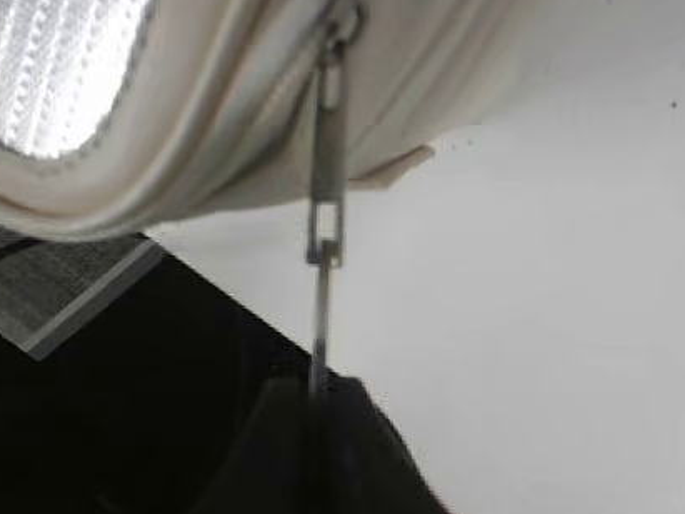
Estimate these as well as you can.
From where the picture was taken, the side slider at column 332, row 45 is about 0.125 m away.
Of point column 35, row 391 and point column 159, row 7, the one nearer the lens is point column 159, row 7.
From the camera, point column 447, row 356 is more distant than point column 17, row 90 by 0.125 m.
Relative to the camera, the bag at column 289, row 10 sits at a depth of 0.114 m.
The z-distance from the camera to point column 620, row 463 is 0.234 m.
